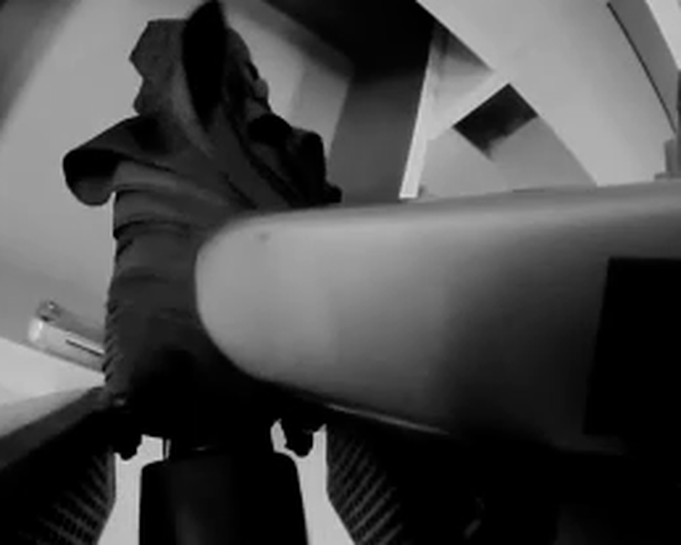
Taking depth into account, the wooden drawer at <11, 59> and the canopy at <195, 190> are 0.204 m apart.
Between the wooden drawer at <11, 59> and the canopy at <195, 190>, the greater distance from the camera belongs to the wooden drawer.
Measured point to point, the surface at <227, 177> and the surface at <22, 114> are 0.189 m apart.
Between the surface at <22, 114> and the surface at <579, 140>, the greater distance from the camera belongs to the surface at <579, 140>.
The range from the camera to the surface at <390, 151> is 0.263 m.
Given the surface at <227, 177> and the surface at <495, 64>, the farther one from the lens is the surface at <495, 64>.
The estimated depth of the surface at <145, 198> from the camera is 0.103 m.
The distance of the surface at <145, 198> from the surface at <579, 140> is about 0.307 m.
